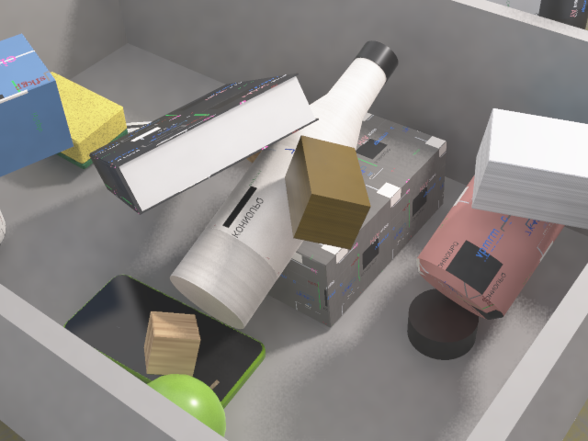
Prompt: Tell me how far into the scene the book at [201, 140] sits, measured from the camera.
a: 1934mm
b: 3803mm
c: 983mm
d: 500mm
Response: d

Prompt: Kindly provide the distance between the spot at [389, 22] and the block at [326, 193].
a: 25mm
b: 52mm
c: 108mm
d: 228mm
Response: d

Prompt: which one closer to camera, the phone at [127, 326] or the block at [326, 193]?
a: the block
b: the phone
Response: a

Prompt: Estimate the distance between the camera and the spot at [389, 22].
a: 653mm
b: 1029mm
Response: a

Prompt: Which of these two is further from the camera: the spot at [568, 13], the spot at [363, 385]?
a: the spot at [363, 385]
b: the spot at [568, 13]
Response: b

Prompt: Next: the spot at [35, 244] or the spot at [461, 307], which is closer to the camera?
a: the spot at [35, 244]
b: the spot at [461, 307]
Response: b

Prompt: Tell me the distance from the camera to the spot at [220, 10].
a: 423mm
b: 1409mm
c: 2570mm
d: 772mm
Response: d

Prompt: What's the range from the camera to the spot at [161, 235]?
a: 1292mm
b: 189mm
c: 680mm
d: 358mm
Response: c

